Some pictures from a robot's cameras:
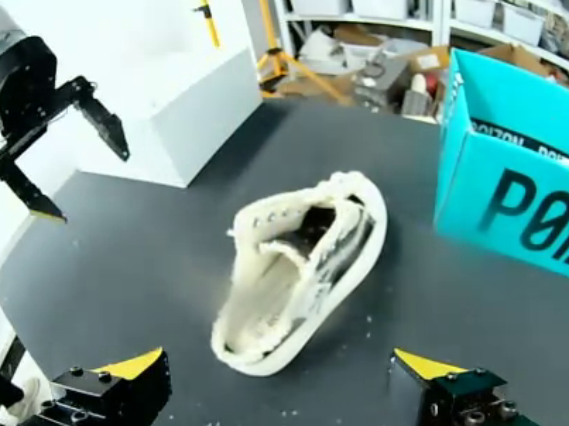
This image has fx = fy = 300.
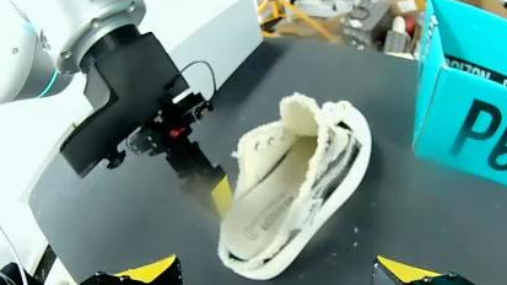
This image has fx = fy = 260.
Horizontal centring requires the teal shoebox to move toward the left.
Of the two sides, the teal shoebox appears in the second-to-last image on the right.
